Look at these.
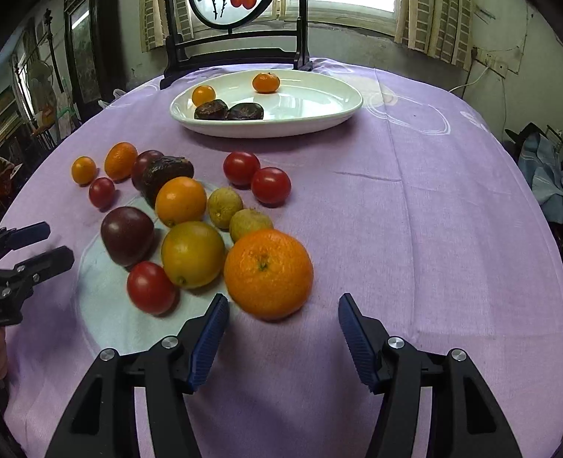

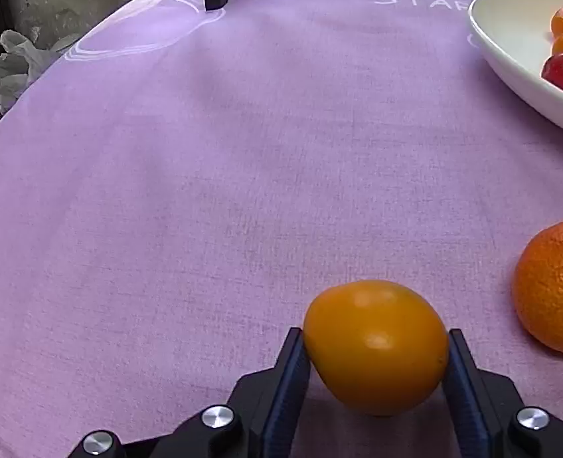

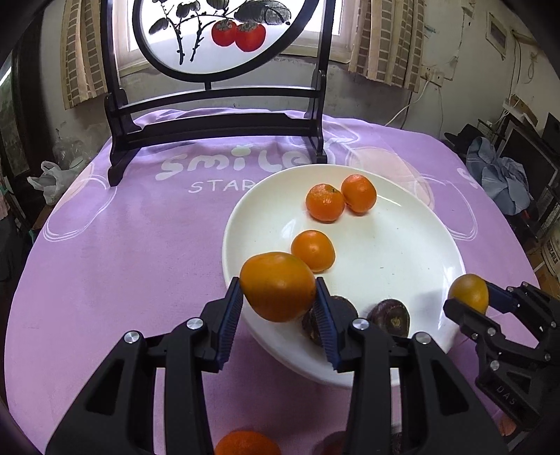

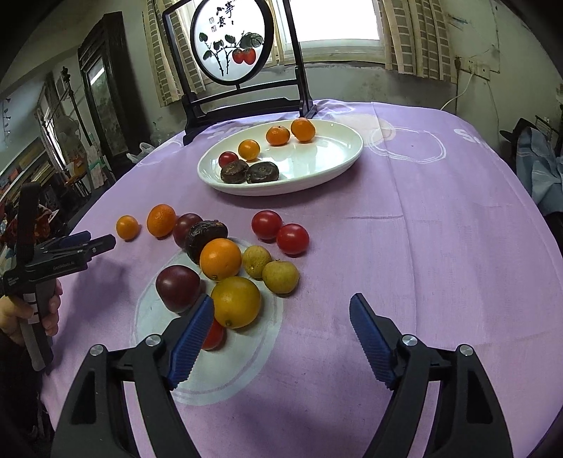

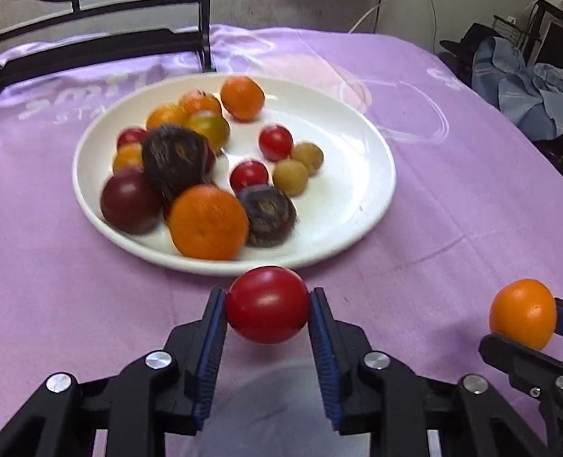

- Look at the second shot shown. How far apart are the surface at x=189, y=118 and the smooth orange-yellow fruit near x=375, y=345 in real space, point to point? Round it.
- Approximately 7 inches.
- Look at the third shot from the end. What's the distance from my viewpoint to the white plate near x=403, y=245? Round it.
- That's 9 inches.
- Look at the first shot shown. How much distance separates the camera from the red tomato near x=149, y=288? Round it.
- Roughly 4 inches.
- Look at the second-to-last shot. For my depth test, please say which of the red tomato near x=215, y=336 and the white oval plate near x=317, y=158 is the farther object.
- The white oval plate, I'd say.
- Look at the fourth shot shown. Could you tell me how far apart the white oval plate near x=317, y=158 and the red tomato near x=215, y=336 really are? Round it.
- I get 11 inches.
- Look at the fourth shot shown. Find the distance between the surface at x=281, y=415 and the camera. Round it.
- About 4 inches.
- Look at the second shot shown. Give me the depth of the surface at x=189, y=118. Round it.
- Looks like 8 inches.
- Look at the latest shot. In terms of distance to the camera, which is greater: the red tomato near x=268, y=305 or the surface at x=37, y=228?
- It would be the surface at x=37, y=228.
